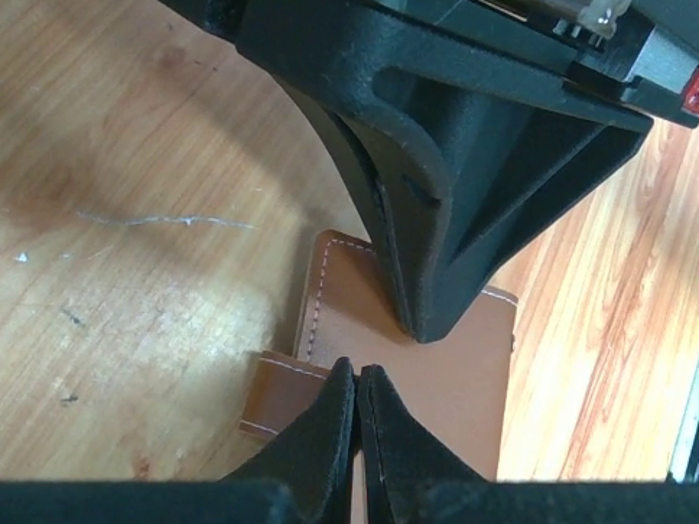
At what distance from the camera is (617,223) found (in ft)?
0.887

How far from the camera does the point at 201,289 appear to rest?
0.163m

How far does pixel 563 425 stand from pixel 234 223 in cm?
15.0

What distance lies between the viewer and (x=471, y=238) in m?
0.144

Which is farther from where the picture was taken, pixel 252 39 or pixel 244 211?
pixel 244 211

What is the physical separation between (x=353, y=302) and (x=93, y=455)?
0.076 meters

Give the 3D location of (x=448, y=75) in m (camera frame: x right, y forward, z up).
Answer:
(0.013, 0.081, 0.024)

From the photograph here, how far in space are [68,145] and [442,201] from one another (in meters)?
0.093

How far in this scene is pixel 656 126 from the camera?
29.8 cm

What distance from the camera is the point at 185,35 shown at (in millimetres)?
169

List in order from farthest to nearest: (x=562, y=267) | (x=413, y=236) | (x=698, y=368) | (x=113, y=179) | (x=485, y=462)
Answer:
(x=698, y=368) → (x=562, y=267) → (x=485, y=462) → (x=113, y=179) → (x=413, y=236)

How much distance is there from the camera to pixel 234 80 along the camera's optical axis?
176 millimetres

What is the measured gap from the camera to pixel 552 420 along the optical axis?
23.2 cm

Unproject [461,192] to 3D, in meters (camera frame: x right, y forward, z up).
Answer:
(0.023, 0.129, 0.014)

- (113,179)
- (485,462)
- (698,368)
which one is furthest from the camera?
(698,368)

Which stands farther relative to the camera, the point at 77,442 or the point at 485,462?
the point at 485,462

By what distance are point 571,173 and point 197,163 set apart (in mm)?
95

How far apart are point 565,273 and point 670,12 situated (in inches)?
6.59

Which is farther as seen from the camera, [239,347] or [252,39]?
[239,347]

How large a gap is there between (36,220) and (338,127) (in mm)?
76

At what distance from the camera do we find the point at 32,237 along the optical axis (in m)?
0.142

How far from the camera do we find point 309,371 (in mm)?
164

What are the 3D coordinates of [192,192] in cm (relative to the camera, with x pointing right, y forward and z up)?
(-4.1, 16.5, 1.8)
